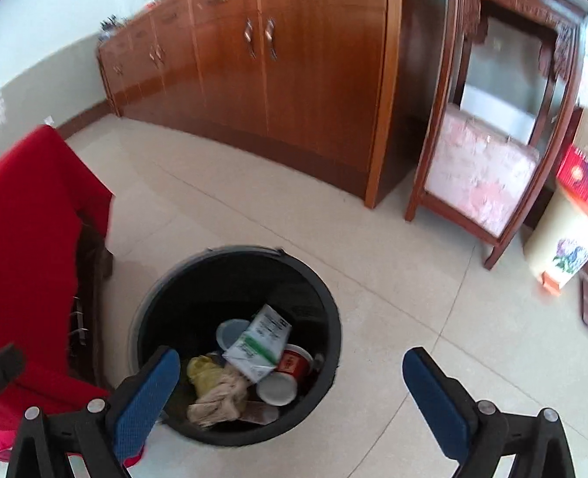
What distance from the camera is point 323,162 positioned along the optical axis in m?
0.816

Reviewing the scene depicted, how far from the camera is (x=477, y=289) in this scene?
1.886 ft

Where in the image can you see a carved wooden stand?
[501, 115]

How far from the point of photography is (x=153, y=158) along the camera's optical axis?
1.115 metres

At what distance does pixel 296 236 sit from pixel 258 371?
45.1 cm

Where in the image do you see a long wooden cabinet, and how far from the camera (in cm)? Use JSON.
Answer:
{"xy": [270, 71], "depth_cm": 70.9}

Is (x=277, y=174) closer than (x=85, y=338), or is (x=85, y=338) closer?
(x=85, y=338)

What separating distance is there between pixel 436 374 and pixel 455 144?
64.7cm

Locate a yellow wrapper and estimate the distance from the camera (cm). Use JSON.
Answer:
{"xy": [203, 372], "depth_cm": 36.4}

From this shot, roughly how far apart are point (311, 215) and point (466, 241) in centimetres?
48.4

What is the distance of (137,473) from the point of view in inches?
11.51

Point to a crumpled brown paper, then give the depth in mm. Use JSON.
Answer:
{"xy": [218, 400], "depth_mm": 278}

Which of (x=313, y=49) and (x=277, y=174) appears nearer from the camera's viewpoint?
(x=313, y=49)

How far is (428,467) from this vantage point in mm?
303

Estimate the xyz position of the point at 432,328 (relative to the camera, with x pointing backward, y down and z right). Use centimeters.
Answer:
(-51.1, 18.9, 30.9)

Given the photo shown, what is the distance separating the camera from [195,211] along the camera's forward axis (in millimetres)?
801

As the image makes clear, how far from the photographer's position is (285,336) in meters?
0.369

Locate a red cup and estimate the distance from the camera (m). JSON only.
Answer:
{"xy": [292, 363], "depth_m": 0.334}

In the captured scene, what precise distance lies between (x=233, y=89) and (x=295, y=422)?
99.8 cm

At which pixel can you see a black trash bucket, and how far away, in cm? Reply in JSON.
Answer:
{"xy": [331, 302], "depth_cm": 29.0}

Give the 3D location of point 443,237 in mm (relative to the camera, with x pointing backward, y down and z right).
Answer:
(-703, -15, 439)

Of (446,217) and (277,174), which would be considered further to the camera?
(277,174)

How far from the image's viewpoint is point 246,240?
70.4cm
